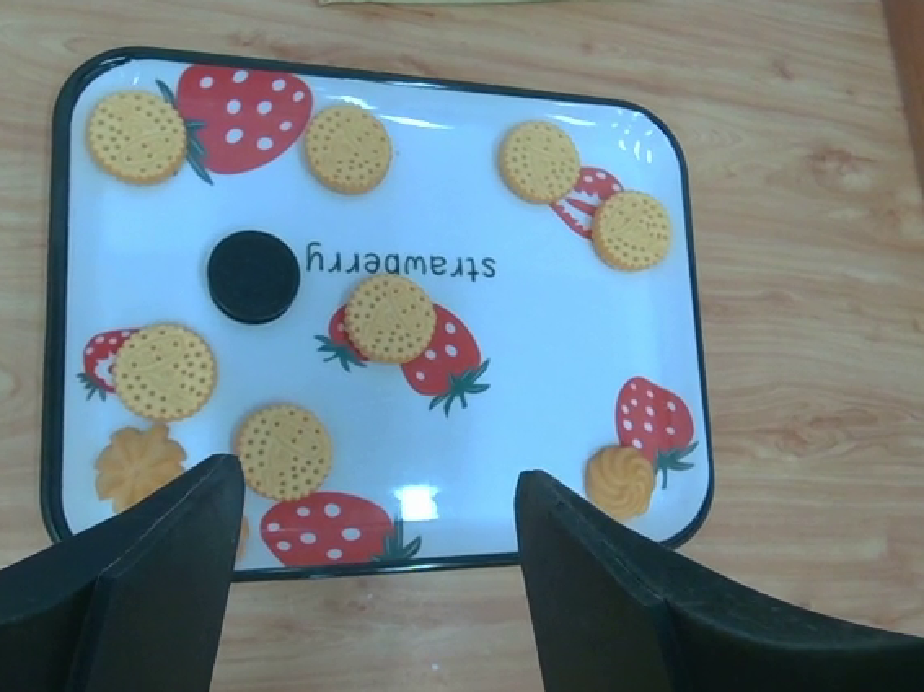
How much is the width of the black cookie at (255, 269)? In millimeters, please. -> Roughly 46 mm
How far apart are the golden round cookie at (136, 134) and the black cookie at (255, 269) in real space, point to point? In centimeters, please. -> Roughly 9.0 cm
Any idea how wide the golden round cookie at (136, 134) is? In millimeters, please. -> Roughly 48 mm
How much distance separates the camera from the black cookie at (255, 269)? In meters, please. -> Roughly 0.362 m
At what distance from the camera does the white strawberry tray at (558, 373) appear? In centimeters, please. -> Roughly 39.9 cm
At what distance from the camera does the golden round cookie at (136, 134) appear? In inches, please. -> Roughly 14.0 in
